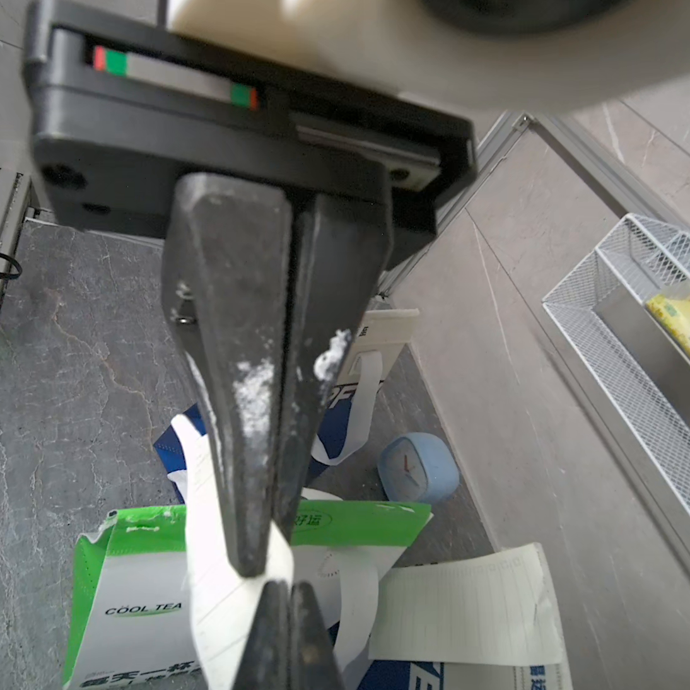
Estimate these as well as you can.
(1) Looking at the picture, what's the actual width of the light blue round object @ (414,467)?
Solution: 10.6 cm or so.
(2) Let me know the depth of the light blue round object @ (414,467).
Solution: I'd estimate 58.3 cm.
